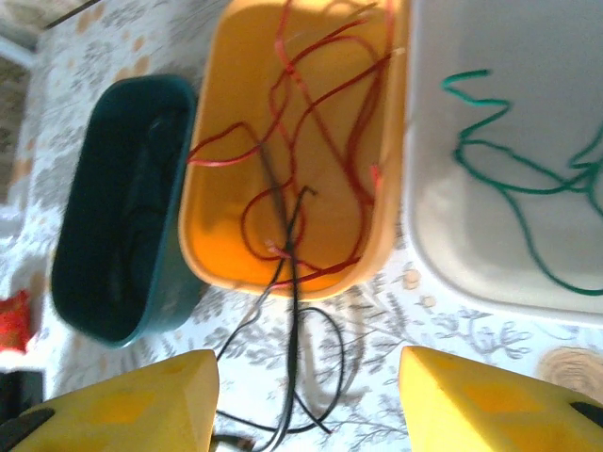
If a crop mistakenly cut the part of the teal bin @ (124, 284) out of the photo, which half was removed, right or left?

left

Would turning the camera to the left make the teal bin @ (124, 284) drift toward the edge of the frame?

no

